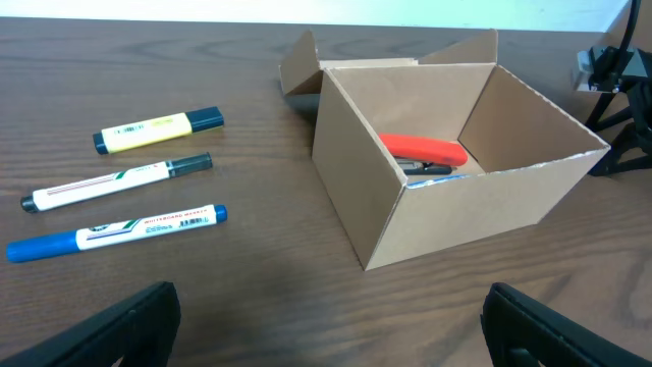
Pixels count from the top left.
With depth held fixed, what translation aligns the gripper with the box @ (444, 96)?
right 12.0 cm, up 0.4 cm
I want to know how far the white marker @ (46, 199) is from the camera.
about 24.5 cm
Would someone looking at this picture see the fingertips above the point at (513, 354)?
yes
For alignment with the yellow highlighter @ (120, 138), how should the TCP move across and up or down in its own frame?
left 18.9 cm, down 2.2 cm
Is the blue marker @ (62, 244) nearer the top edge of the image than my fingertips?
yes
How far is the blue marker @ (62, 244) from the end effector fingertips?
about 22.0 cm
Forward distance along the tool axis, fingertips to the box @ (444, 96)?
about 27.5 cm
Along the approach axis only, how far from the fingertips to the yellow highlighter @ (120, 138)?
about 21.5 cm
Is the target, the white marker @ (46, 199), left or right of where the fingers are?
left
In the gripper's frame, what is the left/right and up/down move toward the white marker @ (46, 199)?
left 21.1 cm, down 4.6 cm
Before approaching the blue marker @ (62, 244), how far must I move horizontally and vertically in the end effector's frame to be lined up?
left 18.0 cm, down 6.2 cm
